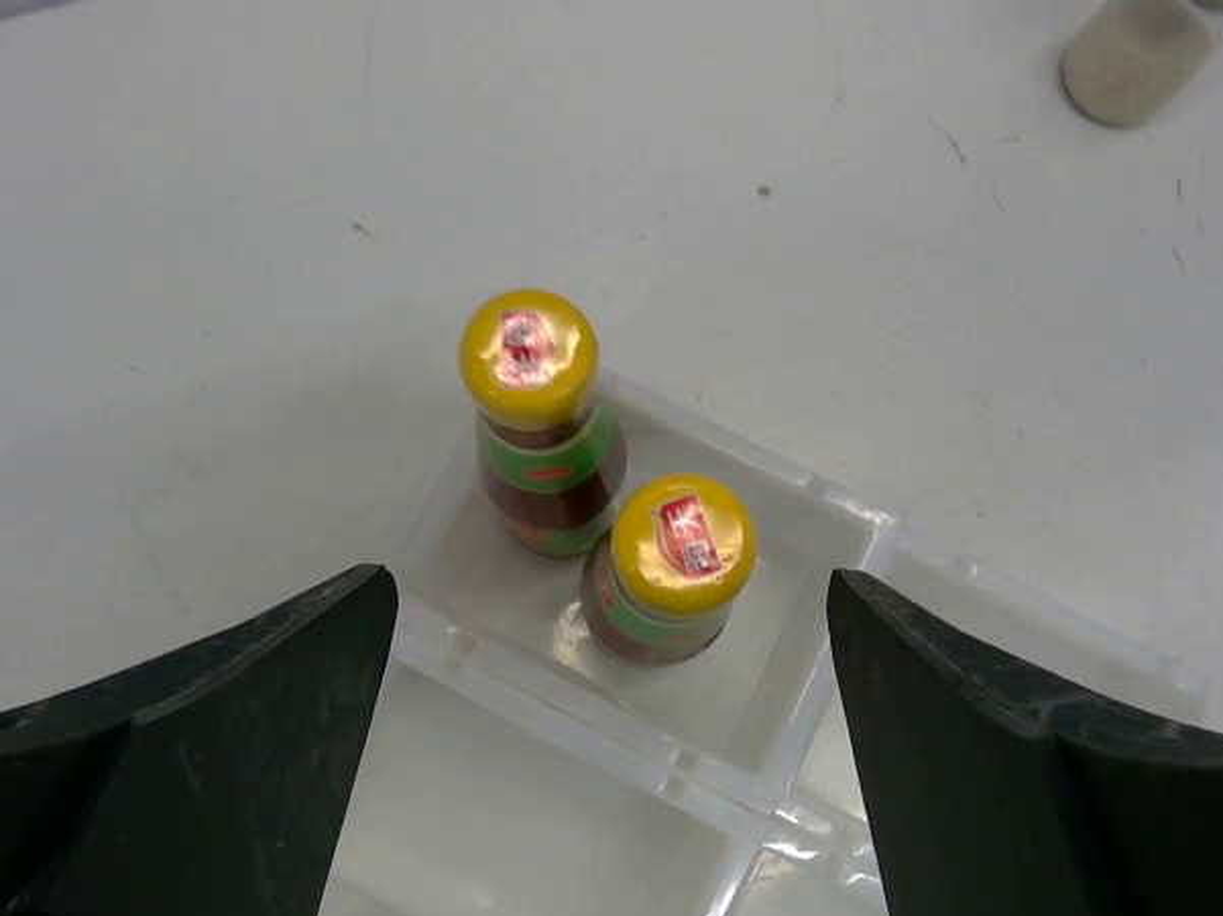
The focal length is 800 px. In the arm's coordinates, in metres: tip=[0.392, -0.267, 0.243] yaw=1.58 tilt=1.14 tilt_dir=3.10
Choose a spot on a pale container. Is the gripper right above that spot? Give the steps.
Pale container: at (1132, 41)
Going straight down, the gripper lands at: (574, 652)
Gap right in the image: about 0.273 m
Gap up in the image: about 0.300 m
Image right, in the arm's axes = (cos(yaw), sin(yaw)) = (cos(1.58), sin(1.58)) = (-0.009, 1.000)
Image up, in the arm's axes = (-sin(yaw), cos(yaw)) = (-1.000, -0.009)
Move = gap right * image right + gap up * image up = 0.273 * (-0.009, 1.000) + 0.300 * (-1.000, -0.009) = (-0.302, 0.270) m
Goal = tip + move = (0.392, -0.267) + (-0.302, 0.270) = (0.090, 0.003) m
Length of the move = sqrt((-0.302)^2 + 0.270^2) = 0.405 m
Lined up (within 0.02 m)? 0.405 >= 0.02, so no
